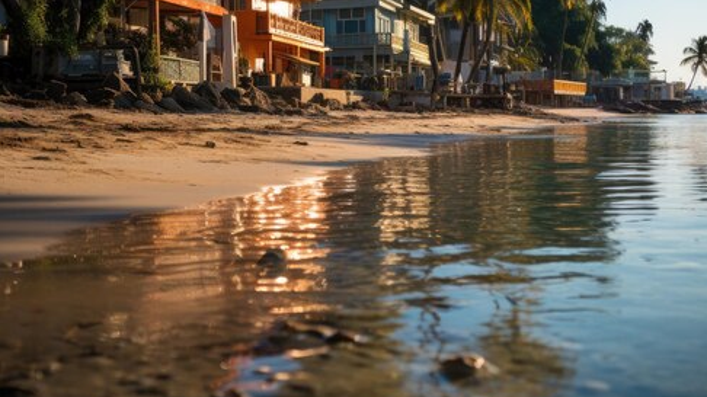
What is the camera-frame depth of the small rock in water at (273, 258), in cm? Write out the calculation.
Edge pixels: (257, 261), (286, 258)
Real size across the view ~ 16.2 cm
Apparent size = sqrt((286 - 257)**2 + (261 - 258)**2) = 29 px
Focal length ~ 810 px
Depth = focal length * real size / apparent size = 810 * 16.2 / 29 = 452.5 cm
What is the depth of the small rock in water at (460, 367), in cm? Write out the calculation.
Edge pixels: (439, 370), (487, 362)
Real size across the view ~ 15.9 cm
Apparent size = sqrt((487 - 439)**2 + (370 - 362)**2) = 49 px
Depth = focal length * real size / apparent size = 810 * 15.9 / 49 = 262.8 cm
